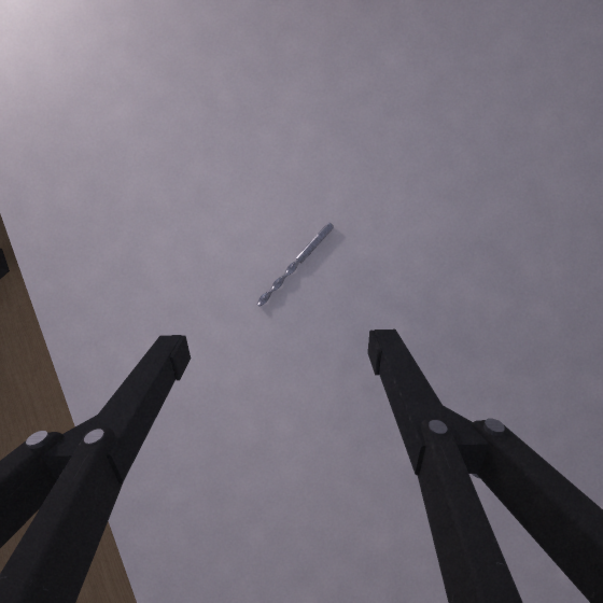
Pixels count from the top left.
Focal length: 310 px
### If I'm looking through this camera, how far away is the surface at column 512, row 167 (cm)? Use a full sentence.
The distance between the lens and the surface at column 512, row 167 is 18.6cm.

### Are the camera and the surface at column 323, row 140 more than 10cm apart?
Yep

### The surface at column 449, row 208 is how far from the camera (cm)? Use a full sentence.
The surface at column 449, row 208 has a depth from the camera of 19.1cm.

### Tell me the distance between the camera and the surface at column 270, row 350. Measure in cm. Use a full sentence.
The z-distance from the camera to the surface at column 270, row 350 is 20.2cm.

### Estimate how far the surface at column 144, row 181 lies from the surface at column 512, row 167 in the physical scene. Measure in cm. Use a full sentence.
The straight-line distance between the surface at column 512, row 167 and the surface at column 144, row 181 is 27.7cm.

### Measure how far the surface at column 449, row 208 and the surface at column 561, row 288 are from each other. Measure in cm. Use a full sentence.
Taking depth into account, the surface at column 449, row 208 and the surface at column 561, row 288 are 7.3cm apart.

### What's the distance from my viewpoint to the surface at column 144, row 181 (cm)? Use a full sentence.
The depth of the surface at column 144, row 181 is 27.1cm.

